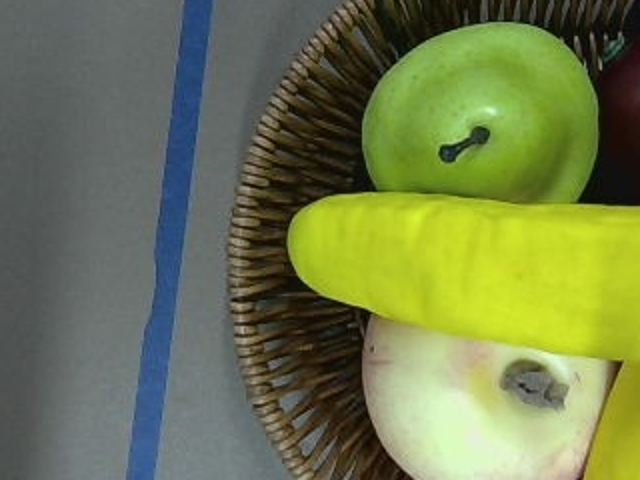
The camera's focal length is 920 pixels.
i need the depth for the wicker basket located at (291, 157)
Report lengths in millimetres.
Approx. 307 mm
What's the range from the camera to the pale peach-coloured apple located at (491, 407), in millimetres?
Approx. 269 mm
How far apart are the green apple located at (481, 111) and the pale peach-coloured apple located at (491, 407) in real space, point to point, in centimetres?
Approx. 9 cm
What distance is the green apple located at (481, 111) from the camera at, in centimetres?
Approx. 28 cm
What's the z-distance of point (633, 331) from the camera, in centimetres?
Approx. 21 cm
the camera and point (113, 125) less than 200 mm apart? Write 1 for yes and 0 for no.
0
